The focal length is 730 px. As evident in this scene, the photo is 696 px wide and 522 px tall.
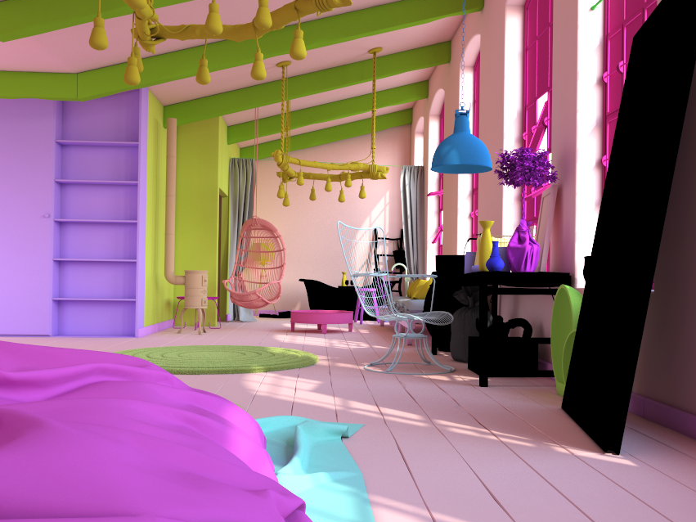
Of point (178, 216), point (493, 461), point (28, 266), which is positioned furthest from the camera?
point (178, 216)

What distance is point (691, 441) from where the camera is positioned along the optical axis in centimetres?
338

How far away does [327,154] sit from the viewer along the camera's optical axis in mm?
14357

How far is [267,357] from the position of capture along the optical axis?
6340 millimetres

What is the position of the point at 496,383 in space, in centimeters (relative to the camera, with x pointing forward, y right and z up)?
(526, 108, -89)

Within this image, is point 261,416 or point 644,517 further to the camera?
point 261,416

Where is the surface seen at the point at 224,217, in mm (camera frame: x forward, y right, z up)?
(12342, -2087, 738)

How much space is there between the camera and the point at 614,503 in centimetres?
242

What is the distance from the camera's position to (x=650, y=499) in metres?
2.47

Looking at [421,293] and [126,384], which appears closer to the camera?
[126,384]

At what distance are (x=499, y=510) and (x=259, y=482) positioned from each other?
2.85 ft

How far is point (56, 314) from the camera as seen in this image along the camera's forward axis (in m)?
8.84

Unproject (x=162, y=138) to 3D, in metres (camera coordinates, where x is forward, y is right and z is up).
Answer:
(9.98, -2.53, 1.66)

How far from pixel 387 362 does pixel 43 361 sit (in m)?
4.03

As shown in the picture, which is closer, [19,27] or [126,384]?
[126,384]

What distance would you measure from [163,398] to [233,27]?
3184mm

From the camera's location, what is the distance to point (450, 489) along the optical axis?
2564mm

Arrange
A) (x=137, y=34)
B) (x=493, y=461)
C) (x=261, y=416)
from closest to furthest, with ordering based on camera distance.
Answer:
(x=493, y=461), (x=261, y=416), (x=137, y=34)

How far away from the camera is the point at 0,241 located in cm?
866

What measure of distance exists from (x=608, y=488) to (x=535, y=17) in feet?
17.9

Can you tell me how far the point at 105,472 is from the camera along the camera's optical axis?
1524mm

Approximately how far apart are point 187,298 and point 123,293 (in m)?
0.83

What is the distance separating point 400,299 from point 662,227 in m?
6.66
